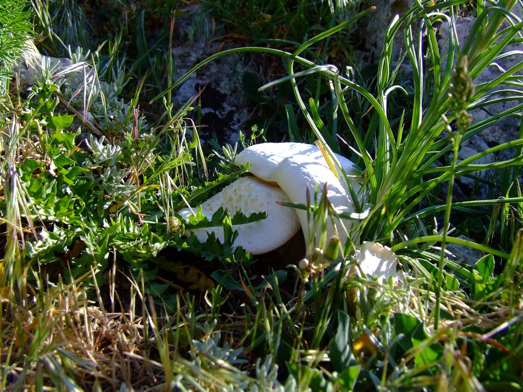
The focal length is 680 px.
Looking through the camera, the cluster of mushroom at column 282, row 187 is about 0.54 meters away.
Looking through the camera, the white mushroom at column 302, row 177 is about 0.52 meters away.
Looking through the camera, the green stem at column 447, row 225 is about 0.43 meters away.
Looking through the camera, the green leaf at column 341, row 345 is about 0.43 meters away.
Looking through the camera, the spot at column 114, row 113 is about 0.63 meters away.
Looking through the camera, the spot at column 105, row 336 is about 0.48 meters away.
